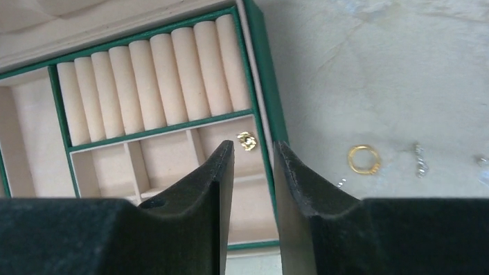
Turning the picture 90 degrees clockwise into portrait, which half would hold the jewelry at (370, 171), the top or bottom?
Bottom

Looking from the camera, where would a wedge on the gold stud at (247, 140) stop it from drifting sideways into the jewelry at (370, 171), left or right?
Right

